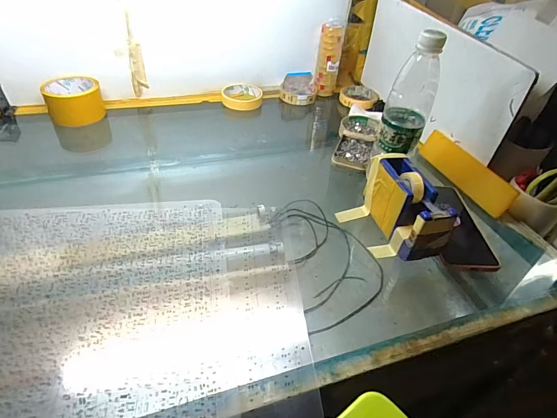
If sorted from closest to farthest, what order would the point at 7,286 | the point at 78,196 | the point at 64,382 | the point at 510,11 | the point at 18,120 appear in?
the point at 64,382 < the point at 7,286 < the point at 510,11 < the point at 18,120 < the point at 78,196

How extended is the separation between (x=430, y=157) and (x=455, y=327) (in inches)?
14.13

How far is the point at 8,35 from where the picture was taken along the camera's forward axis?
65.9 centimetres

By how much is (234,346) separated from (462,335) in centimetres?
24.7

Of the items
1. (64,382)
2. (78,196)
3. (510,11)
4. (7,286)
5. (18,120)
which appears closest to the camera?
(64,382)

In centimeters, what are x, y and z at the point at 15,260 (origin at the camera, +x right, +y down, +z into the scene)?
(-30.3, 5.9, 41.3)

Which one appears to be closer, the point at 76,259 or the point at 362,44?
the point at 76,259

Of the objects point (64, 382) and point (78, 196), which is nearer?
point (64, 382)

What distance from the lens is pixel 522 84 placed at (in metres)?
0.486

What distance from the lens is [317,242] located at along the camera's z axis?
70.4cm

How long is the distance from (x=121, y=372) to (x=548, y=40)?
690 millimetres

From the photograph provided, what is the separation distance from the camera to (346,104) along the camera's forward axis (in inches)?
31.93

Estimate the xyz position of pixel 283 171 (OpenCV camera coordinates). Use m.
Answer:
(0.012, -0.096, 0.921)

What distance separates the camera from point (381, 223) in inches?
19.42

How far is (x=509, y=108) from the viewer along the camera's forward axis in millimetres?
512

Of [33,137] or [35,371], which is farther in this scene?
[33,137]

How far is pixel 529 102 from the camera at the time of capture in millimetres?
564

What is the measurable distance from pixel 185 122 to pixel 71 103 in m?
0.260

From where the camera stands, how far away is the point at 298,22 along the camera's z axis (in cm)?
77.3

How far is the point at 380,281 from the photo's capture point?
0.650m

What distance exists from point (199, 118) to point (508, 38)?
637 millimetres

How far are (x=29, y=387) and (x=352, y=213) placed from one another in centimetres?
41.5

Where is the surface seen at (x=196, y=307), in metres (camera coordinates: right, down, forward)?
(-0.088, 0.105, 0.383)
